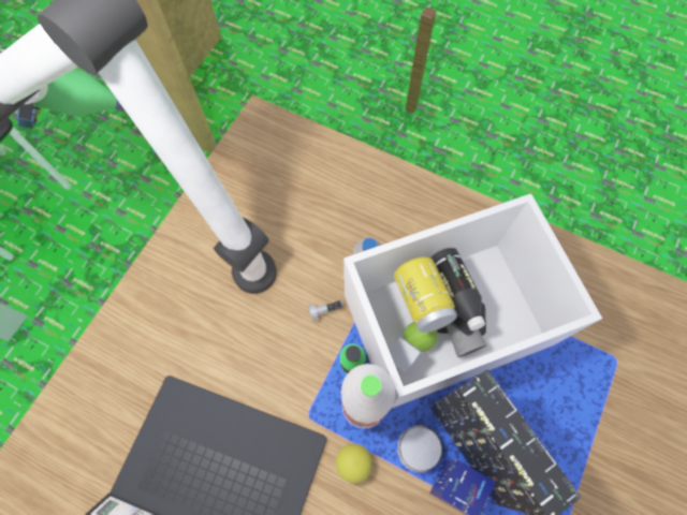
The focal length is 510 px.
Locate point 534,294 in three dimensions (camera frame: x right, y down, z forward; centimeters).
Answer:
(40.0, 7.8, 107.7)

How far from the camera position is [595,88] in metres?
2.46

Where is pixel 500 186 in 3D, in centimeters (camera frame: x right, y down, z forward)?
(69.6, -31.6, 227.1)

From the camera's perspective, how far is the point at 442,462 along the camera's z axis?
1.01 metres

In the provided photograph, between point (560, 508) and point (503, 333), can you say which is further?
point (503, 333)

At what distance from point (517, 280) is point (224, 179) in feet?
2.37

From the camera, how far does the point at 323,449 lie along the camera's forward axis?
1.01 meters

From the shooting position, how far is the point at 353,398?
800mm

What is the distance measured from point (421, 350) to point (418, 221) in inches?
12.51

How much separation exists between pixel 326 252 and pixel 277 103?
1.48m

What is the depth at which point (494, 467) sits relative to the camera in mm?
839

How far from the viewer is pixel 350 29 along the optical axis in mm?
2607

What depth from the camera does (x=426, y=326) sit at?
94.6cm

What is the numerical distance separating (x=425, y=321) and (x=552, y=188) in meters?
1.60

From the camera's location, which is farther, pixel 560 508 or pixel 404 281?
pixel 404 281

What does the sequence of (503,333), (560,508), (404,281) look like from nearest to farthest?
1. (560,508)
2. (404,281)
3. (503,333)

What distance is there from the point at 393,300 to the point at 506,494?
17.07 inches

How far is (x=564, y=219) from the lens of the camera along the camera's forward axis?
86.99 inches

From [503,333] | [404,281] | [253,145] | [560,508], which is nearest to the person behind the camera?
[560,508]

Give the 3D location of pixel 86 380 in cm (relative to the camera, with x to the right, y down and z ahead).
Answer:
(-53.6, 25.6, 106.9)

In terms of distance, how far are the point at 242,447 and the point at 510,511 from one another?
1.736 ft

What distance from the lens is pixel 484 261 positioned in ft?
3.81

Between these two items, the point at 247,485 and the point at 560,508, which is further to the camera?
the point at 247,485
